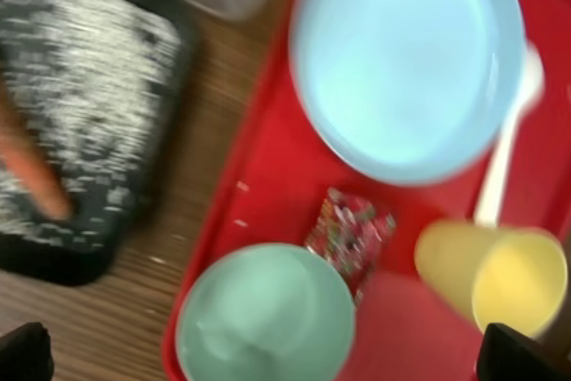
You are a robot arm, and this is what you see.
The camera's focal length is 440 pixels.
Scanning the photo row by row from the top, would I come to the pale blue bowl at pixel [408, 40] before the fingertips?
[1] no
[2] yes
[2]
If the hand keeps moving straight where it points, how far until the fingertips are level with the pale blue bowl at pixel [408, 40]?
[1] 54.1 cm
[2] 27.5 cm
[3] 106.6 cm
[2]
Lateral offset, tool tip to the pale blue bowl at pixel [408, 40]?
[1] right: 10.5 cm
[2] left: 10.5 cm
[1]
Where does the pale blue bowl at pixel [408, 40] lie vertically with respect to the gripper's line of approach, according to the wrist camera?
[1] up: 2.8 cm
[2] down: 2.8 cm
[1]
